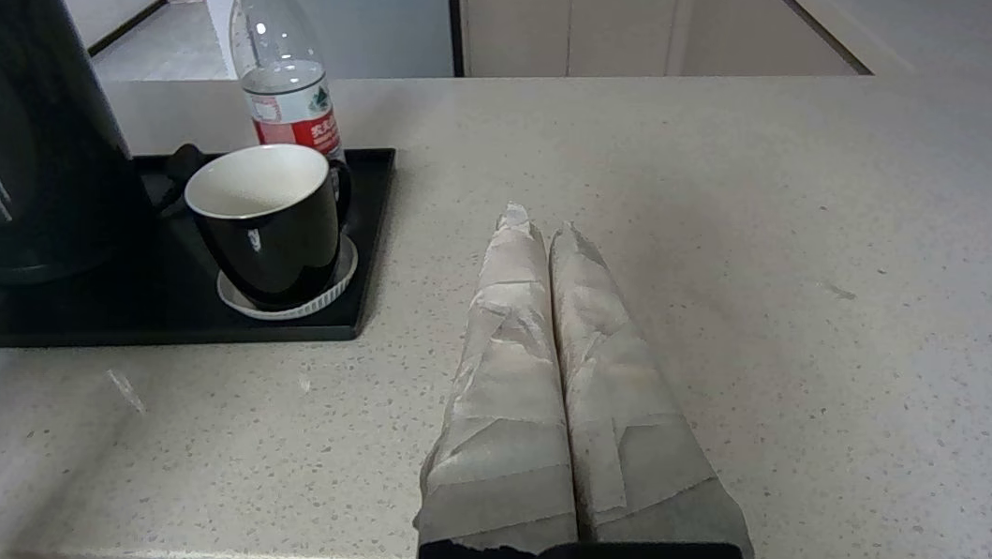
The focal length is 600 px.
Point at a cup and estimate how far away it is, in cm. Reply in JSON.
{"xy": [269, 215], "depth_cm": 37.1}
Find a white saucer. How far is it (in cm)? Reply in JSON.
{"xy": [235, 299], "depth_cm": 42.9}
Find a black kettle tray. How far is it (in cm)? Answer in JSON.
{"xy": [143, 302], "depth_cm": 43.6}
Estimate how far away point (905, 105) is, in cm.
65.3
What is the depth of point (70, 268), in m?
0.46
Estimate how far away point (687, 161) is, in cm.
56.8
